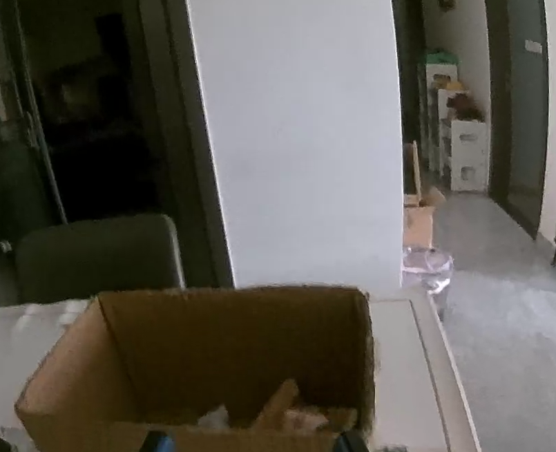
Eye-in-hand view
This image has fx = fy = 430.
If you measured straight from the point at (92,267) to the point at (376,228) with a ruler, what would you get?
0.95 m

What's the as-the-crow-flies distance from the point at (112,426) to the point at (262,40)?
1.20 m

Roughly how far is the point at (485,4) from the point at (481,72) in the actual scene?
0.59 m

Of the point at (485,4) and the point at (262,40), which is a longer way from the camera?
the point at (485,4)

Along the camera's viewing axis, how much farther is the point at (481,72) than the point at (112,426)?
2.85 m

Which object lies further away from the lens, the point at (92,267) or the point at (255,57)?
the point at (255,57)

